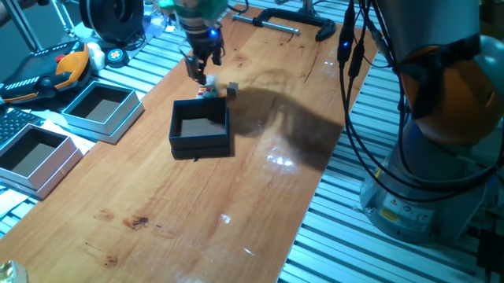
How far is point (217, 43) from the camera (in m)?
0.990
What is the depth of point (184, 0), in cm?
76.7
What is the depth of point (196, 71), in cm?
90.7
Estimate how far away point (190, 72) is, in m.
0.919
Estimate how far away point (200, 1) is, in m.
0.776
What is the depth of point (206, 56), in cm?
91.6
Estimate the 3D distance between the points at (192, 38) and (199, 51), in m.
0.040
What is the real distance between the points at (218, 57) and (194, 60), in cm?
12.7
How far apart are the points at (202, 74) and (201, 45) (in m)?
0.086
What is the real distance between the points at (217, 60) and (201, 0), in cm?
24.3
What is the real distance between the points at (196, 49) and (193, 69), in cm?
5.0
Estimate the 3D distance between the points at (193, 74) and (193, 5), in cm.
19.0
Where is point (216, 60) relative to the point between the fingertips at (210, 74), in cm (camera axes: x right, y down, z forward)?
1.7, -3.9, 0.9
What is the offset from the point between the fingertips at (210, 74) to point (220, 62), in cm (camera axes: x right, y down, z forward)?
2.5, -3.4, 0.7
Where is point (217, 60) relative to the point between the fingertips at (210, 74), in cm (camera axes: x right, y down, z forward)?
1.9, -4.0, 0.5
